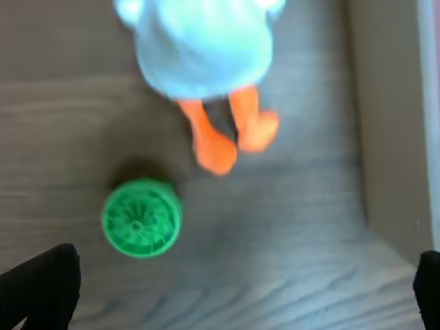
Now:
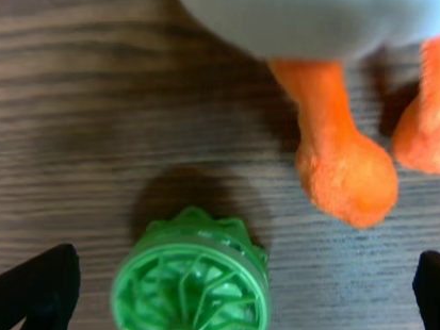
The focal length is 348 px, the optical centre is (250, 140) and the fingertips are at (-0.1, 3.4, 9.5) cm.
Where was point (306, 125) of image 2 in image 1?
[192, 127]
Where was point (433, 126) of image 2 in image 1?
[240, 128]
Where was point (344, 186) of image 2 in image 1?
[210, 153]
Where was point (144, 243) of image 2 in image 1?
[120, 187]
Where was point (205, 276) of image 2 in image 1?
[149, 199]
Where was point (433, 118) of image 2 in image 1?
[239, 124]
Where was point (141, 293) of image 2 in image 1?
[117, 210]
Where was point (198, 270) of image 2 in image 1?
[145, 198]
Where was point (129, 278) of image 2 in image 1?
[112, 202]
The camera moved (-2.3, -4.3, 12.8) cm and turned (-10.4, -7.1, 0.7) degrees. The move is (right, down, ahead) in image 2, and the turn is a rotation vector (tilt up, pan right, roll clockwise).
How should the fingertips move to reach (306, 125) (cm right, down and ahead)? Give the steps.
Same point in image 1: (192, 127)
Lens distortion: small
With the camera's turn undone = (192, 127) rotated by (10.4, 7.1, -0.7) degrees = (234, 64)
Disparity in x = 234 − 306 = -72 px
Pixels from centre = 234 − 250 = -16 px
Depth = (focal length × move right − pixels from centre × move ahead) / disparity = (348 × (-2.3) − (-16) × 12.8) / (-72) = (-800.4 − (-204.8)) / (-72) = -595.6 / (-72) = 8.3 cm
Right of the camera = (x − centre x) × depth / focal length = (306 − 250) × 8.3 / 348 = 1.3 cm
Down from the camera = (y − centre y) × depth / focal length = (125 − 140) × 8.3 / 348 = -0.4 cm
Offset = (right, down, depth) − fingertips = (1.3, -0.4, 8.3) − (-0.1, 3.4, 9.5) = (1.4, -3.8, -1.2) cm
Is that point where the fingertips would close? no
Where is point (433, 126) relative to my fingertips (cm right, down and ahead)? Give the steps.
Same point in image 1: (240, 128)
Lens distortion: small
With the camera's turn undone = (240, 128) rotated by (10.4, 7.1, -0.7) degrees = (283, 63)
Disparity in x = 283 − 433 = -150 px
Pixels from centre = 283 − 250 = 33 px
Depth = (focal length × move right − pixels from centre × move ahead) / disparity = (348 × (-2.3) − 33 × 12.8) / (-150) = (-800.4 − 422.4) / (-150) = -1222.8 / (-150) = 8.2 cm
Right of the camera = (x − centre x) × depth / focal length = (433 − 250) × 8.2 / 348 = 4.3 cm
Down from the camera = (y − centre y) × depth / focal length = (126 − 140) × 8.2 / 348 = -0.3 cm
Offset = (right, down, depth) − fingertips = (4.3, -0.3, 8.2) − (-0.1, 3.4, 9.5) = (4.4, -3.7, -1.3) cm
Is that point where the fingertips would close? no
